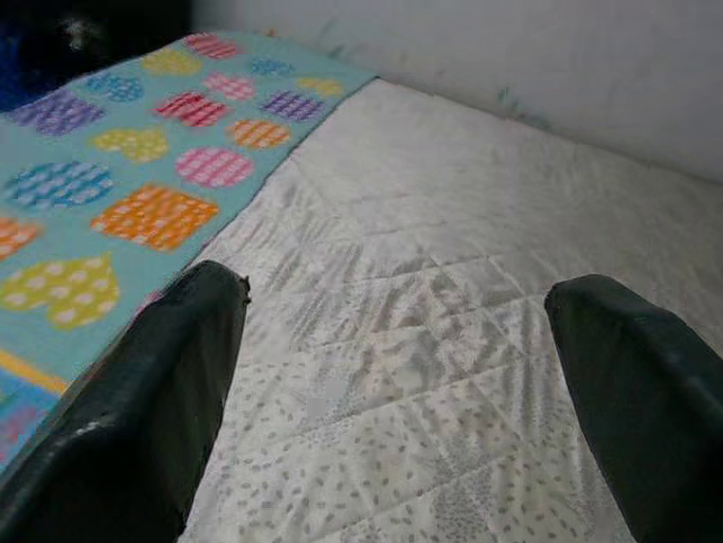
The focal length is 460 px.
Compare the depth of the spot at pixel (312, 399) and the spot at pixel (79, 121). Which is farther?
The spot at pixel (79, 121).

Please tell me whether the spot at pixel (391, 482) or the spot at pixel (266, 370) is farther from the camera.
The spot at pixel (266, 370).

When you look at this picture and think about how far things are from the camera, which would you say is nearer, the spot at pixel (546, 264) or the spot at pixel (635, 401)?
The spot at pixel (635, 401).

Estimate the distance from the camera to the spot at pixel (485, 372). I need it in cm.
56.6 centimeters.

